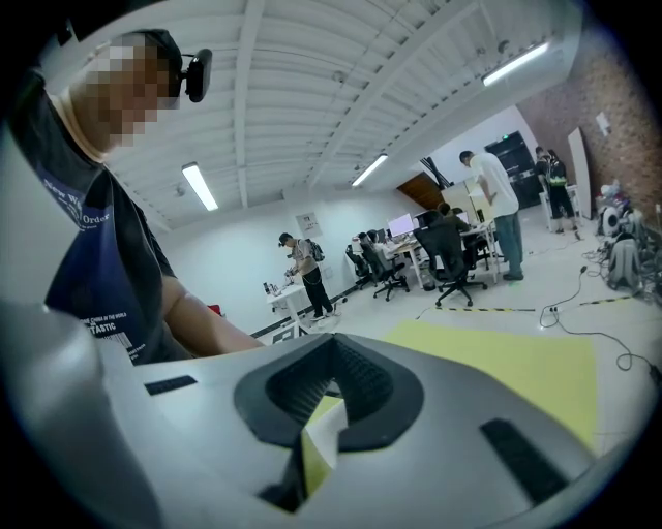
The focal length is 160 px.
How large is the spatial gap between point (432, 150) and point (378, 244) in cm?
285.3

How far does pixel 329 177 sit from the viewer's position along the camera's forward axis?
3885mm

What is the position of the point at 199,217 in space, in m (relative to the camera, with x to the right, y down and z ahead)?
(-2.992, -0.931, 2.806)

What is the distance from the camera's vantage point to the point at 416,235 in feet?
5.851

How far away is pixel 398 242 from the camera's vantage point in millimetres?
3118

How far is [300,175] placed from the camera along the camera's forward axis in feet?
10.875

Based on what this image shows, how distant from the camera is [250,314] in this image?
3.015m

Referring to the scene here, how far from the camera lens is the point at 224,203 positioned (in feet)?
9.780

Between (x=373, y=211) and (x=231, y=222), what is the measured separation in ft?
13.106

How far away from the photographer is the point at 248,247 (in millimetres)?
3166

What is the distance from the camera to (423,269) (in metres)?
2.680

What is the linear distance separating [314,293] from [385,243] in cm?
200.0

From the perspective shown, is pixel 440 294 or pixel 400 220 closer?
pixel 440 294

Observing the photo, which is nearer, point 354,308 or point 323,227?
point 354,308

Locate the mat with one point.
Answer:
(498, 355)

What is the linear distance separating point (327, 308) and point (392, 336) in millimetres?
2330

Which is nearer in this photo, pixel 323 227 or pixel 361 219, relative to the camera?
pixel 323 227

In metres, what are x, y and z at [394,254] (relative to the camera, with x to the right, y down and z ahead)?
(1.096, -0.075, 2.642)
